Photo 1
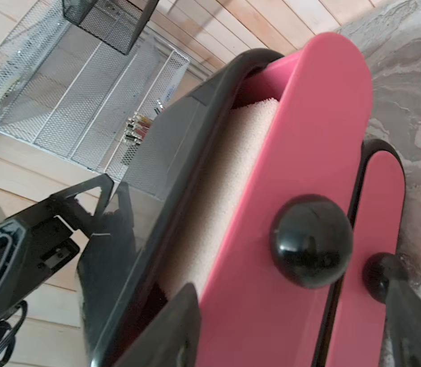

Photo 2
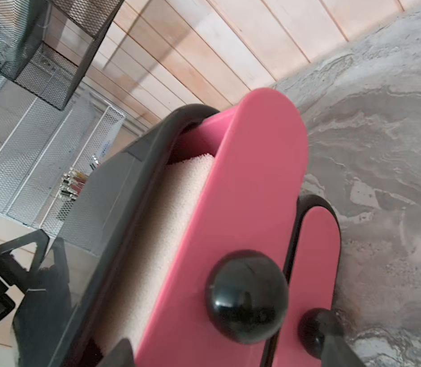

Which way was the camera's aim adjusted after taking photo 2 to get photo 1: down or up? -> down
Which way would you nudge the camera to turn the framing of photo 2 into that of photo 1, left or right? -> left
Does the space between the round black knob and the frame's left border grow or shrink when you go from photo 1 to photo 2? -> shrink
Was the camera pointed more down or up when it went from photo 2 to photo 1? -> down
